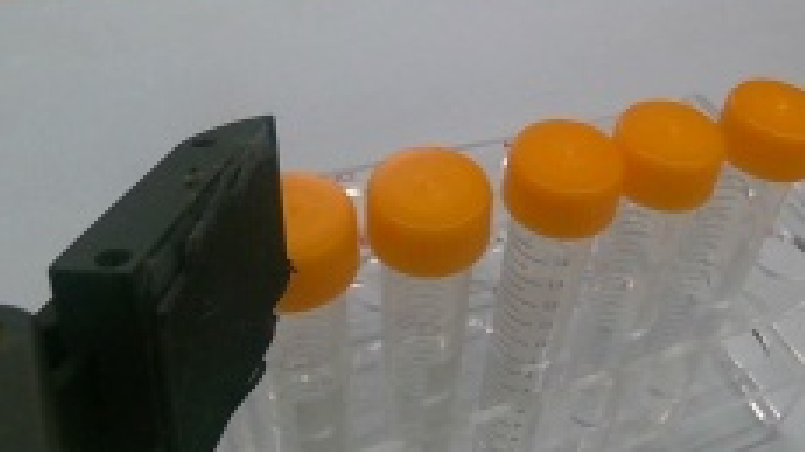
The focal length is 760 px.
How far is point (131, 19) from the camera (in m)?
0.379
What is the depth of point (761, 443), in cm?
22.8
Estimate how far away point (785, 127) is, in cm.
14.6
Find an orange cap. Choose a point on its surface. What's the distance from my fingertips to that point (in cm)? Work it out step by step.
Where the fingertips would meet: at (550, 164), depth: about 11.2 cm
Orange cap: at (428, 208), depth: about 12.3 cm
Ahead = object depth - fingertip depth = 12.3 - 11.2 = 1.1 cm
Right of the fingertips: about -1.8 cm
Down from the fingertips: about 0.7 cm
Total distance = sqrt(ahead^2 + right^2 + down^2) = sqrt(1.1^2 + (-1.8)^2 + 0.7^2) = 2.2 cm
